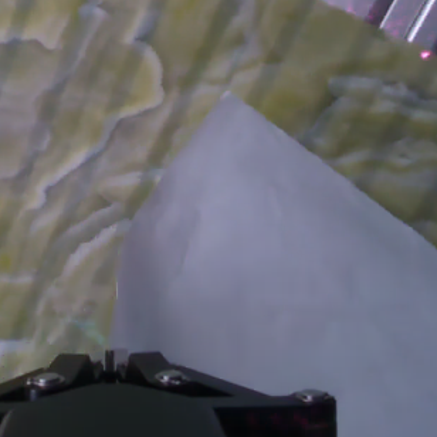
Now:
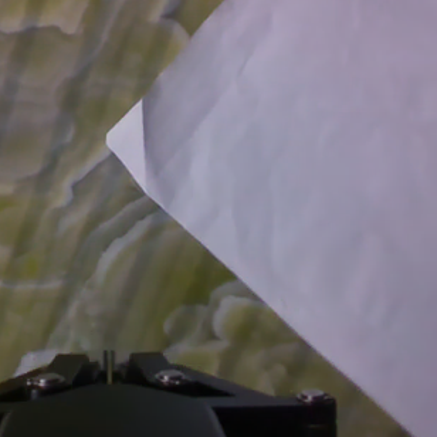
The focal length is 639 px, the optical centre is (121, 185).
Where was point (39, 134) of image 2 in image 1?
[14, 139]
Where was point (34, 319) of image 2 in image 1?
[7, 310]
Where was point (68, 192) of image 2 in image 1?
[42, 195]
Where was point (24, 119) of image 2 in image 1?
[1, 124]
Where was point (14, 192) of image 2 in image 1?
out of view
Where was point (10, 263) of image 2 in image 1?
out of view
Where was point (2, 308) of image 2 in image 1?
out of view
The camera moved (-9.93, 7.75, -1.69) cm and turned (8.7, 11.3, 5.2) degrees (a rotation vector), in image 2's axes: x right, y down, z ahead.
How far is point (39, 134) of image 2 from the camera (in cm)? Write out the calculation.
In image 1: (14, 139)
Lens distortion: small
Corrected for the turn = (14, 139) rotated by (-8.7, -11.3, -5.2) degrees = (-122, 253)
Disparity in x = -122 − 39 = -161 px
Pixels from centre = -122 − 121 = -243 px
Depth = (focal length × move right − pixels from centre × move ahead) / disparity = (639 × (-9.93) − (-243) × (-1.69)) / (-161) = (-6345.27 − 410.67) / (-161) = -6755.94 / (-161) = 42.0 cm
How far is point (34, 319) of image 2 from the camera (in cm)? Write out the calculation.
In image 1: (7, 310)
Lens distortion: small
Corrected for the turn = (7, 310) rotated by (-8.7, -11.3, -5.2) degrees = (-120, 442)
Disparity in x = -120 − 34 = -154 px
Pixels from centre = -120 − 121 = -241 px
Depth = (focal length × move right − pixels from centre × move ahead) / disparity = (639 × (-9.93) − (-241) × (-1.69)) / (-154) = (-6345.27 − 407.29) / (-154) = -6752.56 / (-154) = 43.8 cm
